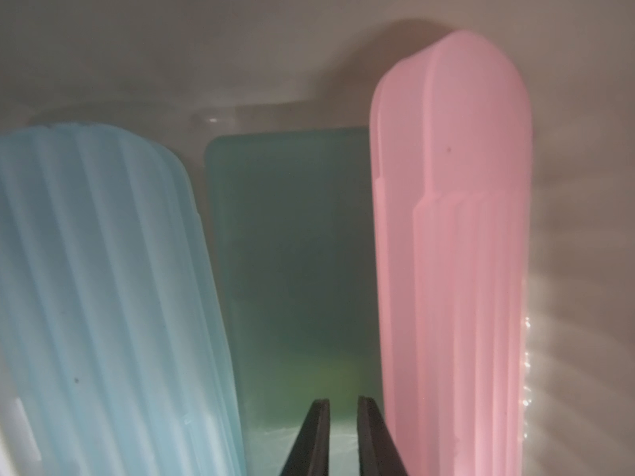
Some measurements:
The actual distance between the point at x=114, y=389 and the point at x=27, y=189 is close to 76 mm.
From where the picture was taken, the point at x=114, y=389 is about 105 mm away.
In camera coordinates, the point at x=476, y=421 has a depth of 106 mm.
